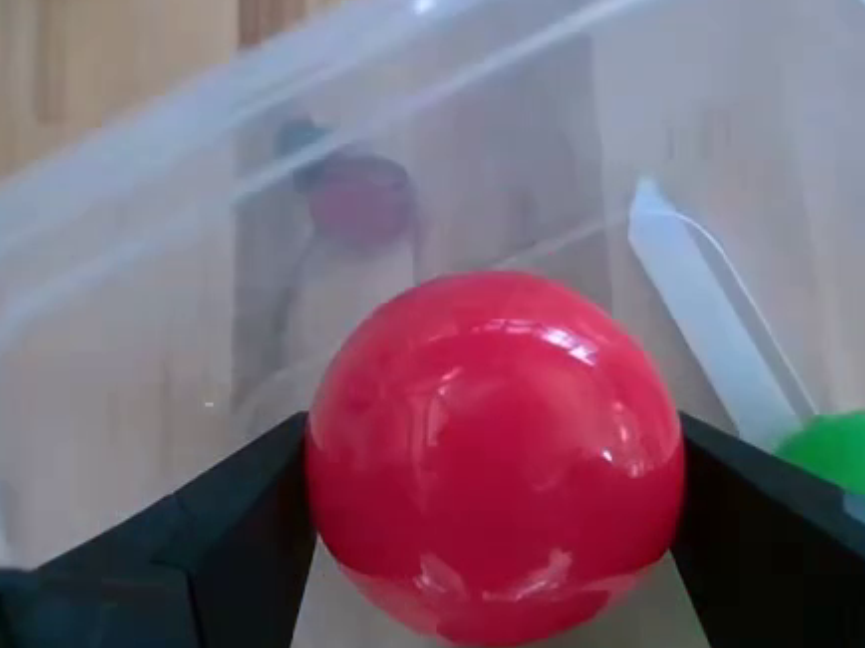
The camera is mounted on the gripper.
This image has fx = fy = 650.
Jaw opening for the red ball at <493, 455>? In centimetres, please. No need to be exact. Just the number.
5
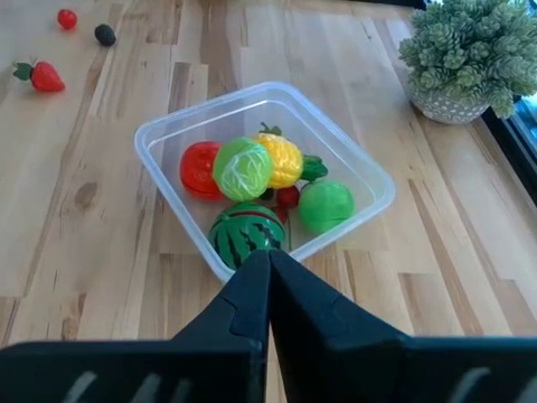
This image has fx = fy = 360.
Jaw opening for the red fruit at <43, 74>? In centimetres, please. No need to be exact. Just the number.
3
